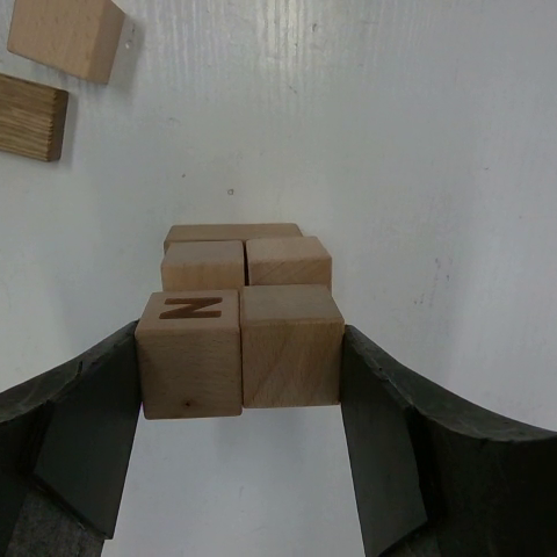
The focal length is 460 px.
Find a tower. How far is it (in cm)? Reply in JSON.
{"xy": [232, 253], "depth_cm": 16.6}
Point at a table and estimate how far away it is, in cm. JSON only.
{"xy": [457, 174], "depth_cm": 21.5}
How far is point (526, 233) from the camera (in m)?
0.227
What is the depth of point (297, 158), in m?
0.209
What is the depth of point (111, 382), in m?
0.112
